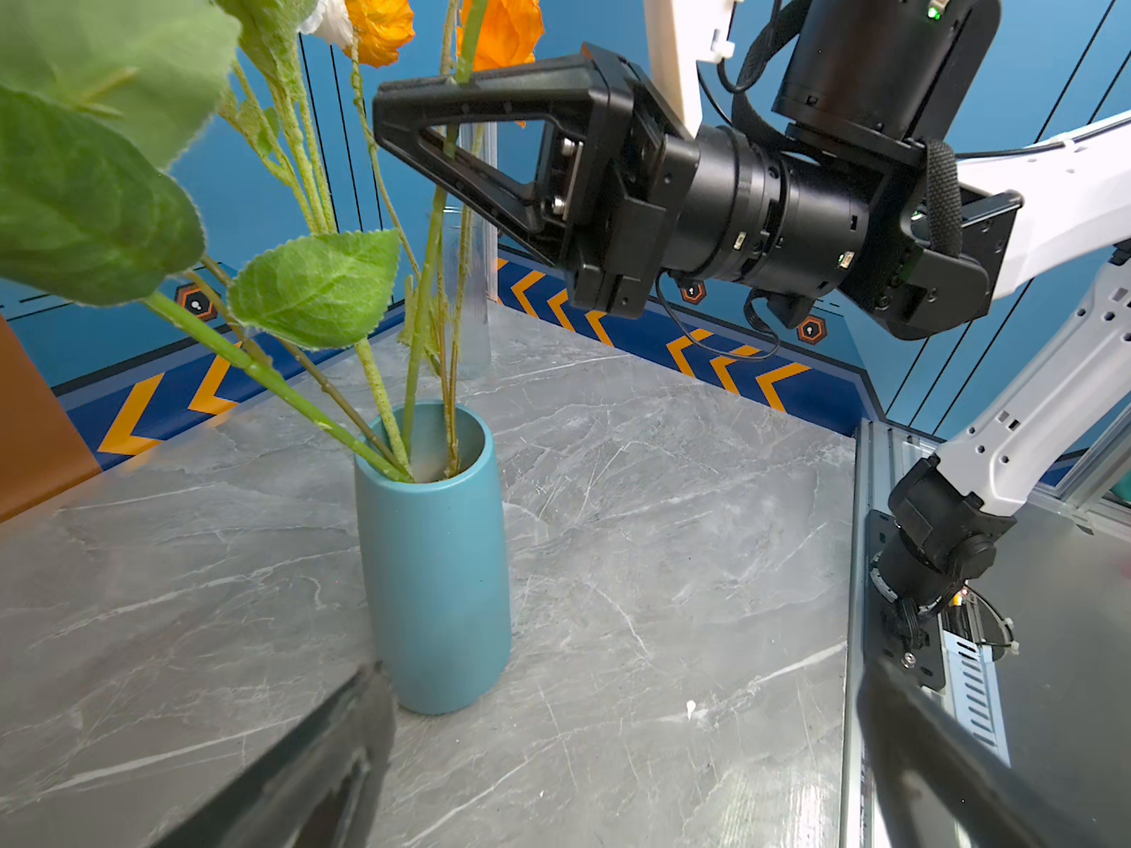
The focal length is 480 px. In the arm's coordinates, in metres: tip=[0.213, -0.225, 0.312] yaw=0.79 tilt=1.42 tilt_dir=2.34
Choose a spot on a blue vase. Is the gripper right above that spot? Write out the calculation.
Blue vase: at (430, 528)
Spot straight below the gripper: below the image
Error right in the image ≈ -0.087 m
Error up in the image ≈ 0.126 m
Image right, in the arm's axes = (cos(yaw), sin(yaw)) = (cos(0.79), sin(0.79)) = (0.704, 0.710)
Image up, in the arm's axes = (-sin(yaw), cos(yaw)) = (-0.710, 0.704)
Move = error right × image right + error up × image up = -0.087 × (0.704, 0.710) + 0.126 × (-0.710, 0.704) = (-0.151, 0.027) m
New position = tip + move = (0.213, -0.225) + (-0.151, 0.027) = (0.062, -0.198) m
Length of the move = √((-0.151)² + 0.027²) = 0.153 m
Lined up (within 0.02 m)? 0.153 ≥ 0.02, so no
